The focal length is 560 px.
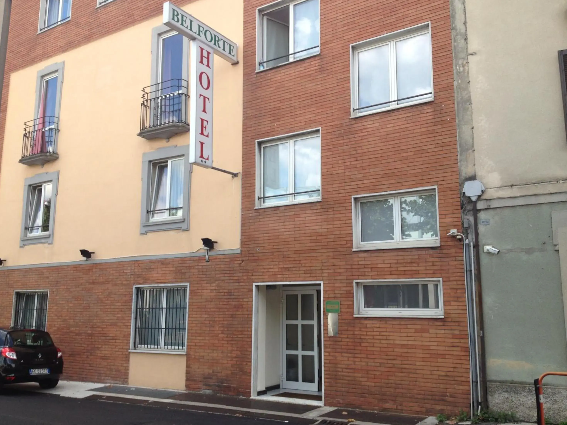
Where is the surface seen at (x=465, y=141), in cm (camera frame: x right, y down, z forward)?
(309, -121, 944)

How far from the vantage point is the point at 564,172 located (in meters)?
8.47

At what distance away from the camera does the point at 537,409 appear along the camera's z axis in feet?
21.0

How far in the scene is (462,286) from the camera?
9096mm

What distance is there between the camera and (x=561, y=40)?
8765 mm

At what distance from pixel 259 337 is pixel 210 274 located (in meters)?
1.81

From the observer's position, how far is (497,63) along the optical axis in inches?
365

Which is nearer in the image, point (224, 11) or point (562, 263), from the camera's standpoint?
point (562, 263)

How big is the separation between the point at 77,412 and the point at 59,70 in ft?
34.8

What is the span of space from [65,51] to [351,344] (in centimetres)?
1250

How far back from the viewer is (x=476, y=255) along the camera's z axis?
9.01m

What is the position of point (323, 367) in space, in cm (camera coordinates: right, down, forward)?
(74, 289, 1041)

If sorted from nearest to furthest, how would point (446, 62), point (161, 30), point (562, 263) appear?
point (562, 263), point (446, 62), point (161, 30)

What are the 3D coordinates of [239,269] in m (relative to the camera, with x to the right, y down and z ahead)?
(-0.94, 1.22, 11.82)

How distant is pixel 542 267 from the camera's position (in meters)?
8.47

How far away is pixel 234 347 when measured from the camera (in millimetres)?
11593

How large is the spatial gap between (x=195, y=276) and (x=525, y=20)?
27.0 ft

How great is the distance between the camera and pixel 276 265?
11300 millimetres

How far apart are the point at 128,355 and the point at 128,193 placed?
13.1 ft

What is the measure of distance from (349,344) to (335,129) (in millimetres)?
4139

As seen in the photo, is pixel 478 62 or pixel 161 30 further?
pixel 161 30

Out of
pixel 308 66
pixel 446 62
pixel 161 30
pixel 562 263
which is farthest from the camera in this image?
pixel 161 30

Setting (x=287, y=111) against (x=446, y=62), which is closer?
(x=446, y=62)
